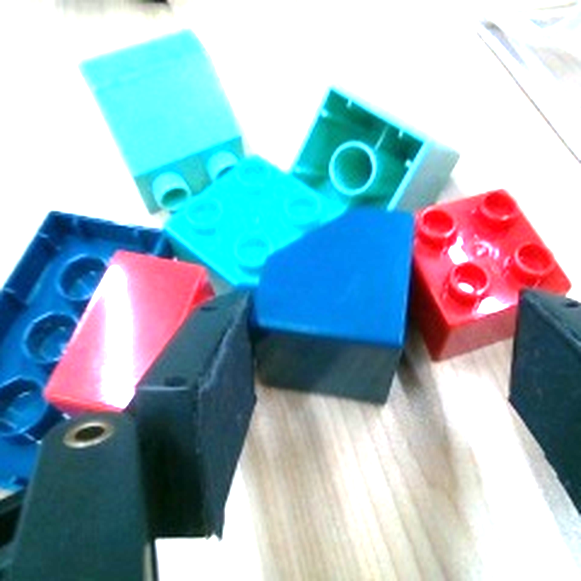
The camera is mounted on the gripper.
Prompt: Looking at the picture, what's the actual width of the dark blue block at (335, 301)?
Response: 2.7 centimeters

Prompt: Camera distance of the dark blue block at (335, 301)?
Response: 10.5 centimeters

